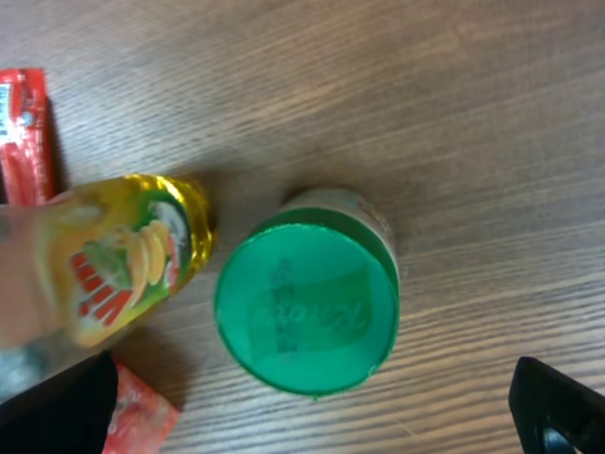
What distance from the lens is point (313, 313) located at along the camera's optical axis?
13.1 cm

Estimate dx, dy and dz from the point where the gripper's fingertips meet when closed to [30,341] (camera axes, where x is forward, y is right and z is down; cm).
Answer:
(2.4, -8.1, -0.2)

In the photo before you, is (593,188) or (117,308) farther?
(593,188)

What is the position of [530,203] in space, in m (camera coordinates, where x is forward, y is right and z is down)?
(0.197, 0.112, -0.012)

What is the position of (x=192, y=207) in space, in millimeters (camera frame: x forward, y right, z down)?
(215, -57, -10)

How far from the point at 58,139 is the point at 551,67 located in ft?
0.85

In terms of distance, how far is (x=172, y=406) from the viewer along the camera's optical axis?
0.26 metres

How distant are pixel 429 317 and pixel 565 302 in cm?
6.9

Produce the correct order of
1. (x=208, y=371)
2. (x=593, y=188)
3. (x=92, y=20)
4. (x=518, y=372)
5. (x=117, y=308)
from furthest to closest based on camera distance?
(x=208, y=371)
(x=92, y=20)
(x=593, y=188)
(x=117, y=308)
(x=518, y=372)

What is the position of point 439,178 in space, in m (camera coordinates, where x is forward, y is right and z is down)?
(0.202, 0.068, -0.024)

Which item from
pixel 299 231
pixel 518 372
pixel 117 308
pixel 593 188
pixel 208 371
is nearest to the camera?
pixel 518 372

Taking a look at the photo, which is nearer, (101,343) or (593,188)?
(101,343)

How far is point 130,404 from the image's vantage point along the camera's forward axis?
0.794ft

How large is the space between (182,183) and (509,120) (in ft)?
0.55

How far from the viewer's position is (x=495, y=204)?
200 millimetres

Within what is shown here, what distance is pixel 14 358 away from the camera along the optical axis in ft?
0.38

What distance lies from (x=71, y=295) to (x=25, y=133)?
0.483 ft

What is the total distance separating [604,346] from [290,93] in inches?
8.16

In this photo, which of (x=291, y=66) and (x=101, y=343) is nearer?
(x=101, y=343)

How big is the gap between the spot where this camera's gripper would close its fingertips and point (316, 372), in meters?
0.04

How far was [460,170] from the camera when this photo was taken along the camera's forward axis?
19.9cm

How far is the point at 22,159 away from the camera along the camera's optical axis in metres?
0.23

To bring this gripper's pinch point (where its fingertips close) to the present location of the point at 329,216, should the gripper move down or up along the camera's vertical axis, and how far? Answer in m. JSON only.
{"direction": "up", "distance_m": 0.038}

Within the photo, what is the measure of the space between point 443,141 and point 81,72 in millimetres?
196

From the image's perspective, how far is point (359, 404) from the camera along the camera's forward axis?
240 millimetres

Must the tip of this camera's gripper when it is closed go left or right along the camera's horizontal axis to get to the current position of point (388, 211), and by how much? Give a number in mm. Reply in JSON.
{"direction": "right", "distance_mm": 42}

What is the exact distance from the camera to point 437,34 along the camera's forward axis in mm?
187
